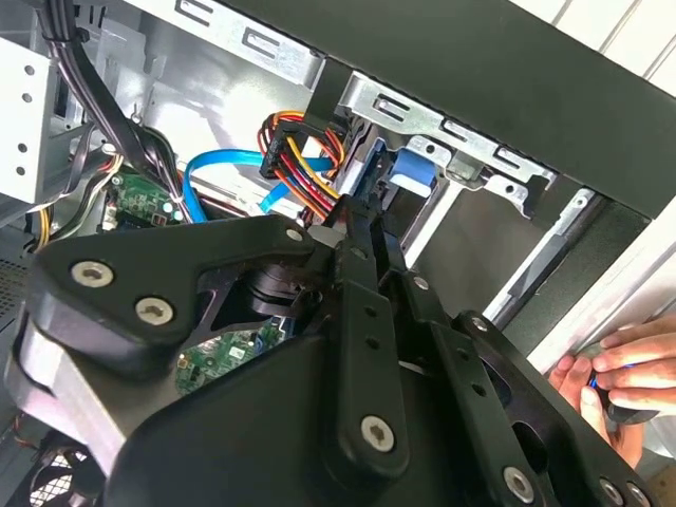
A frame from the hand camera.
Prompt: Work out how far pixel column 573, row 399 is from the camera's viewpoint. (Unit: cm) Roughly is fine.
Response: 38

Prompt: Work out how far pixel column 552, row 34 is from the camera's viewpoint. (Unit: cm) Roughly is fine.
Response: 13

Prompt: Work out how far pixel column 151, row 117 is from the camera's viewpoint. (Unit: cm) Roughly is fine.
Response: 31

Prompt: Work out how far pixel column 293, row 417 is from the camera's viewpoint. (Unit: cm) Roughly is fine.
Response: 7

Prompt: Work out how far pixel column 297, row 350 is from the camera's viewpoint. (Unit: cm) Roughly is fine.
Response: 8

